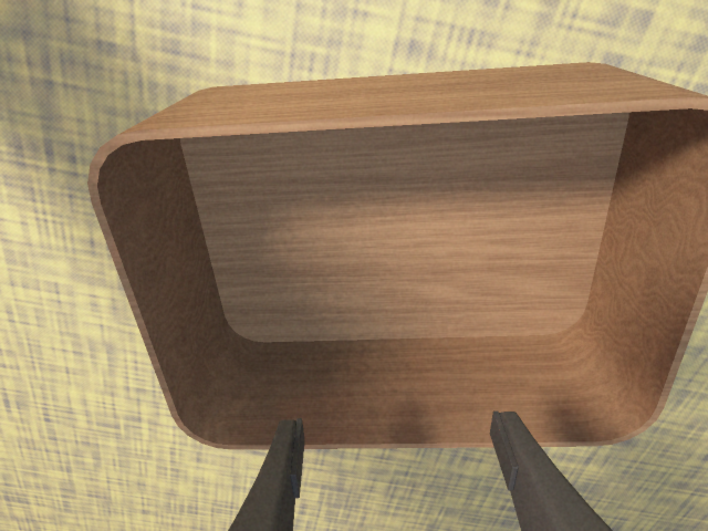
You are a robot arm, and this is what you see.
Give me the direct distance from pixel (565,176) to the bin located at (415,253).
8.3 cm
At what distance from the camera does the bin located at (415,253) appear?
25.1 cm
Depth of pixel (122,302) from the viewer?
28.0 cm
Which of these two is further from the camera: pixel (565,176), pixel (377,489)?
Pixel (377,489)
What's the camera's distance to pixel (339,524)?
38.6 cm
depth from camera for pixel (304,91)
18.8 cm
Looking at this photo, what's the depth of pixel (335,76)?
21.0 cm
